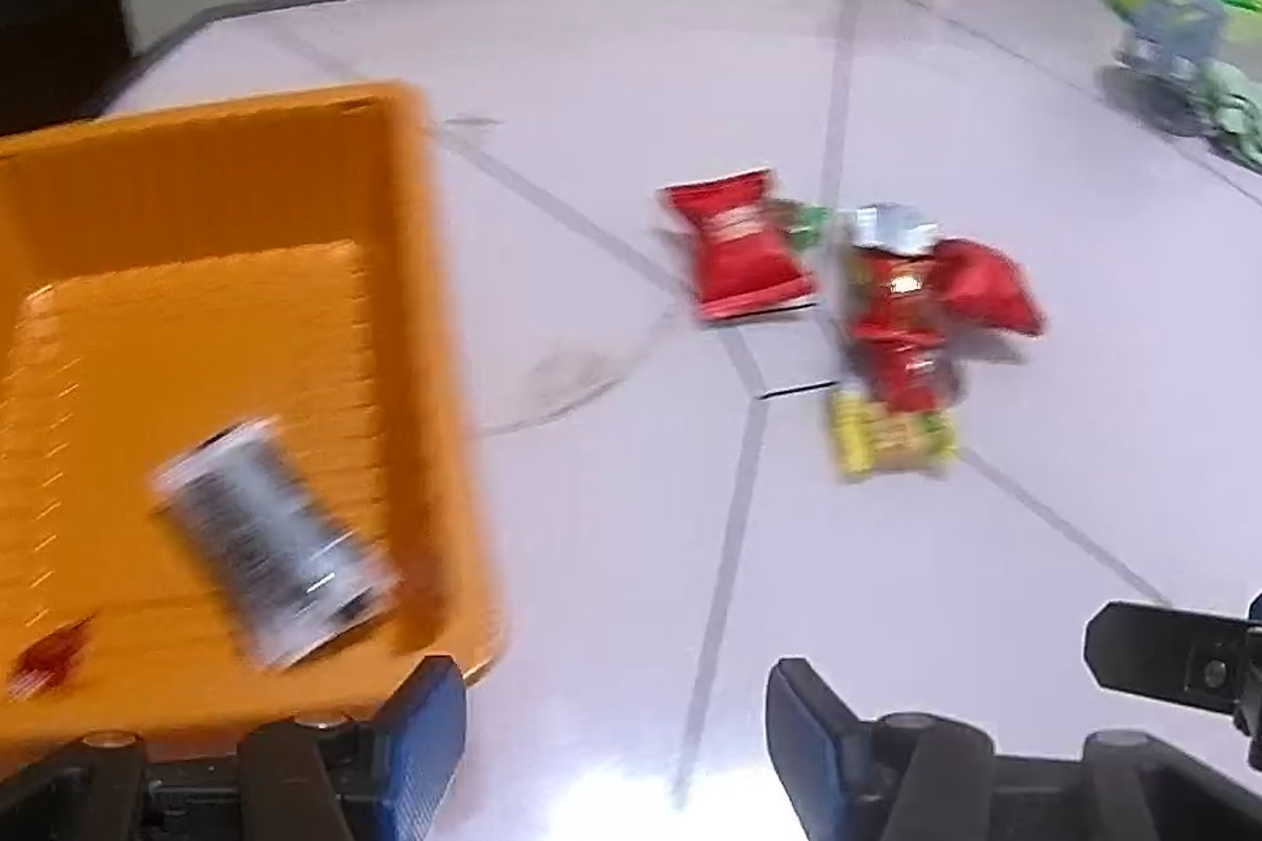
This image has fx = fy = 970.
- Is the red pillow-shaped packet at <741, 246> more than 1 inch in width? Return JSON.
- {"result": true}
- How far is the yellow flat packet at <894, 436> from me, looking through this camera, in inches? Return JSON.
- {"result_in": 14.2}
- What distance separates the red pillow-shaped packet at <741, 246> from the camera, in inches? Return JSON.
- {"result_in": 15.9}
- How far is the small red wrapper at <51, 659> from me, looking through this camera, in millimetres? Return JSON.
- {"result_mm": 257}
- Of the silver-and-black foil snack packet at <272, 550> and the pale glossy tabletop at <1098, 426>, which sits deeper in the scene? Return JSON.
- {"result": "pale glossy tabletop"}
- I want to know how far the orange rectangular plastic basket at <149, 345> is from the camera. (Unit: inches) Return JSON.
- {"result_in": 14.7}
